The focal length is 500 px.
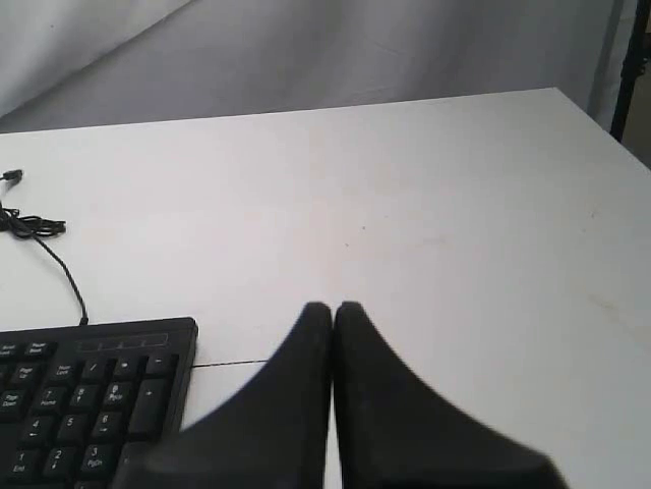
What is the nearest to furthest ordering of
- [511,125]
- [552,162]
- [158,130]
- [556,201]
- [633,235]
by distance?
[633,235], [556,201], [552,162], [511,125], [158,130]

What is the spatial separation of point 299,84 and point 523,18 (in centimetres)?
38.8

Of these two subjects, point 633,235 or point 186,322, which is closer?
point 186,322

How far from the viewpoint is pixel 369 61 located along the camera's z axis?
87.8cm

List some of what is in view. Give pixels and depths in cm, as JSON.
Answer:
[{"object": "keyboard", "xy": [86, 402], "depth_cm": 28.5}, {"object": "black stand leg", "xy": [633, 61], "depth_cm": 82.7}]

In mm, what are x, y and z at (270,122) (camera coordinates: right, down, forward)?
(-70, -127, 636)

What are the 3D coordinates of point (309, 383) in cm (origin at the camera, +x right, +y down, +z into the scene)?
(-0.2, 2.5, 7.8)

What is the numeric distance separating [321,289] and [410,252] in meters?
0.083

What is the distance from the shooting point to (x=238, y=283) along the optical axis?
395 mm

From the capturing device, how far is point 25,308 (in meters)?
0.386

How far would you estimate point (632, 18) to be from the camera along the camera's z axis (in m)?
0.815

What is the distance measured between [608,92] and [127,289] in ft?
2.844

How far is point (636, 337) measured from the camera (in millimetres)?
329

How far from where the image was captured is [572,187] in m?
0.478

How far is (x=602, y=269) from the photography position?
384 mm

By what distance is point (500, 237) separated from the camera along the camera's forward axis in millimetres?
422

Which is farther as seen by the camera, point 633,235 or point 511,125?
point 511,125

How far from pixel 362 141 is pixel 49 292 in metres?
0.353
